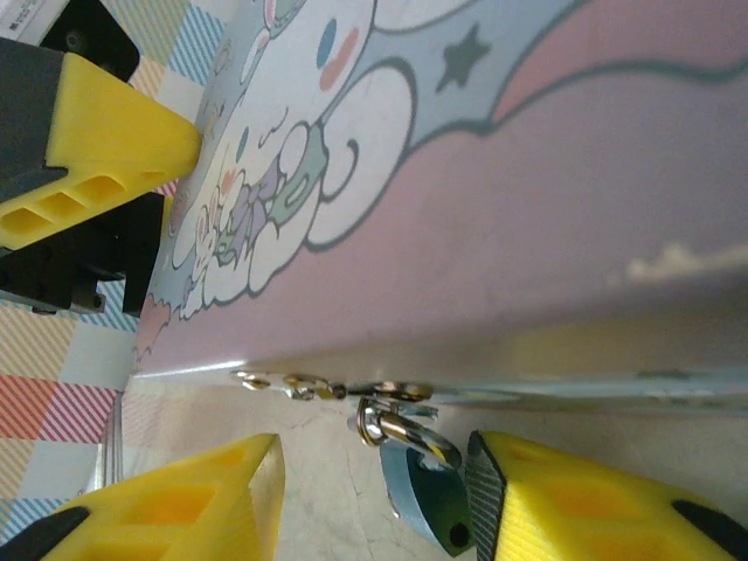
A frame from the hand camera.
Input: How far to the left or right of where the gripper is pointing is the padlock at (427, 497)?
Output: right: 1 cm
